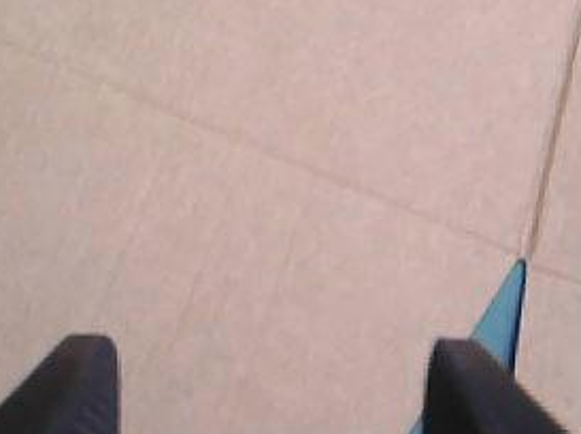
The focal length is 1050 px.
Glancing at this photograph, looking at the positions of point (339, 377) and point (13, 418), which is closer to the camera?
point (13, 418)

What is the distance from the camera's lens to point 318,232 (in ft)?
1.025

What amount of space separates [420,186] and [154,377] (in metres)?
0.099

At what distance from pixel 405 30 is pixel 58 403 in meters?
0.267

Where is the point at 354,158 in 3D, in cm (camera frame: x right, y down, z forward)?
(2.0, -1.8, 32.5)

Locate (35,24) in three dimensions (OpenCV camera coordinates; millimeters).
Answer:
(-83, -62, 335)

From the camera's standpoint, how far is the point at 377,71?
0.340m

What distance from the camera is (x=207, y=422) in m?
0.285

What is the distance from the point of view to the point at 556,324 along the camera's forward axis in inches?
12.14

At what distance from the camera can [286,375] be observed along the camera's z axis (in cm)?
29.3

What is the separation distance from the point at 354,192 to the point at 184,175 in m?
0.052

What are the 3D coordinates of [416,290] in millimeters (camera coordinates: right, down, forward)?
(36, 21, 308)

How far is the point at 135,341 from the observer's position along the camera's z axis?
11.52 inches

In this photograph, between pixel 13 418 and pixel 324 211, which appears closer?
pixel 13 418

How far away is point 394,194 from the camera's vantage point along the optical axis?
0.321 metres

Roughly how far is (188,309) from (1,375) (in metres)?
0.053

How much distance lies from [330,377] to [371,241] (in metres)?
0.043

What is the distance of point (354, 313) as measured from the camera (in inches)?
11.92

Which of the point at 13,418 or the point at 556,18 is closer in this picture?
the point at 13,418

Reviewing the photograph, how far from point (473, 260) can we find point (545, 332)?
2.9 centimetres

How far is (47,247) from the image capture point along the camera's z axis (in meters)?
0.302
